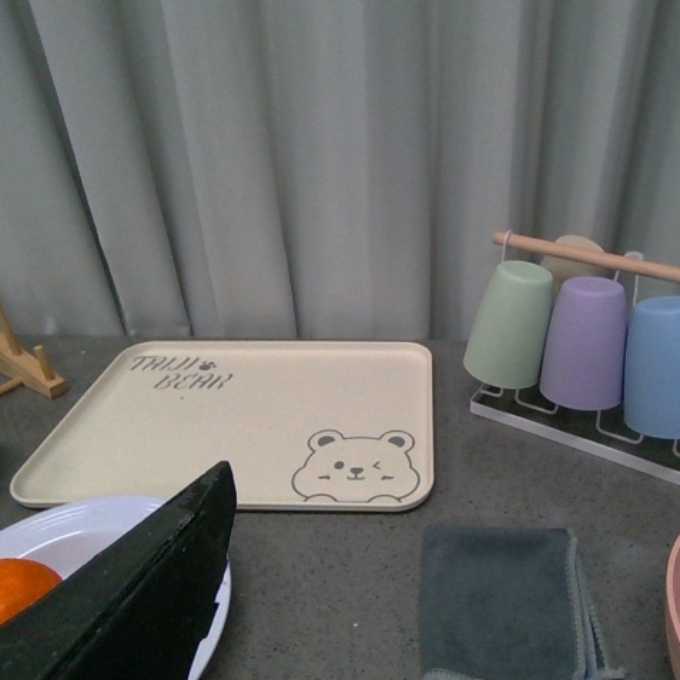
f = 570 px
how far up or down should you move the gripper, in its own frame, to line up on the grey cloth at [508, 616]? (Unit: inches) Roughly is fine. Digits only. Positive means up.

-11

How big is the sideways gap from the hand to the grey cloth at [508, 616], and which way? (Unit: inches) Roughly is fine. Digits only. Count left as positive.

-2

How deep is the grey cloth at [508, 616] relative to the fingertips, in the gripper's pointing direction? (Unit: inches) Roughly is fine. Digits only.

7

